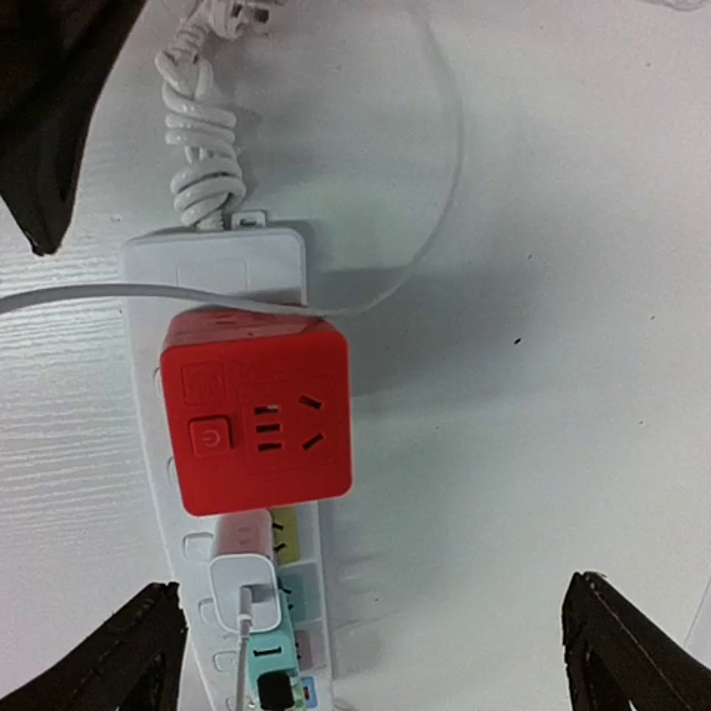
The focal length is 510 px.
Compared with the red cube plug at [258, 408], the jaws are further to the right in the image.
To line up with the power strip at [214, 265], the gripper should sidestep left.
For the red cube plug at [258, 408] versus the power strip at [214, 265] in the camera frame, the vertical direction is down.
